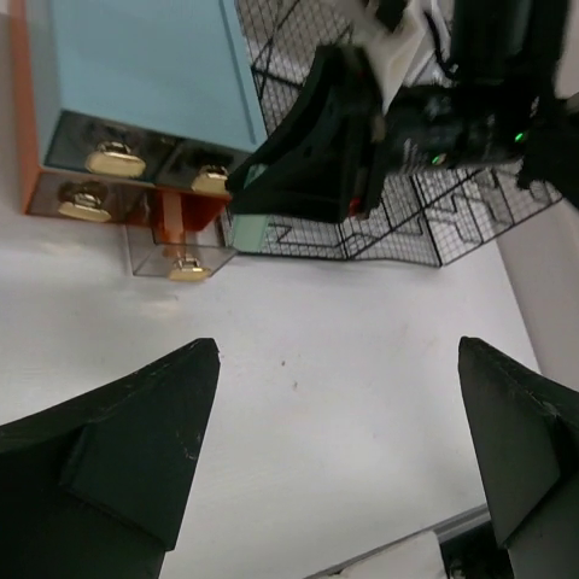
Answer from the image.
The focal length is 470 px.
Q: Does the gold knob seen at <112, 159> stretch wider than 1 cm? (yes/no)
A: Yes
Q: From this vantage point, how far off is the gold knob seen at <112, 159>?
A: Somewhere near 34.0 cm.
